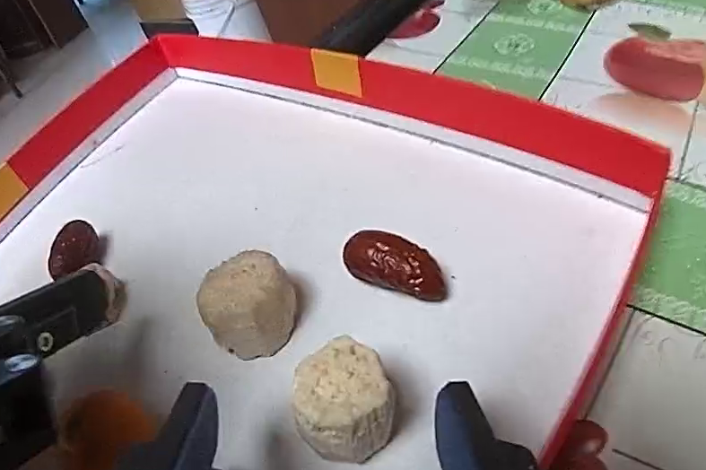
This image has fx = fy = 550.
- After turning this image 90 degrees to the right, is the beige chunk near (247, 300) in the top or bottom half?
- top
- Pushing the beige chunk from its right side in the image, would it travel toward the middle or the edge of the photo?
- the edge
